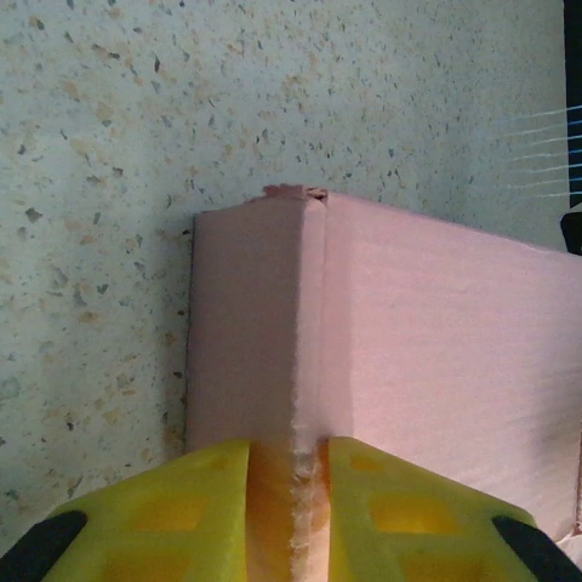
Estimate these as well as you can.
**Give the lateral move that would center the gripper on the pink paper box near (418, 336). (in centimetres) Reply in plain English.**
The lateral shift required before the jaws line up with the pink paper box near (418, 336) is 3.0 cm to the right.

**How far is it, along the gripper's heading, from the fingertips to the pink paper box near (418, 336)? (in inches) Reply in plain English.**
The approach-axis offset between the TCP and the pink paper box near (418, 336) is 1.0 in.

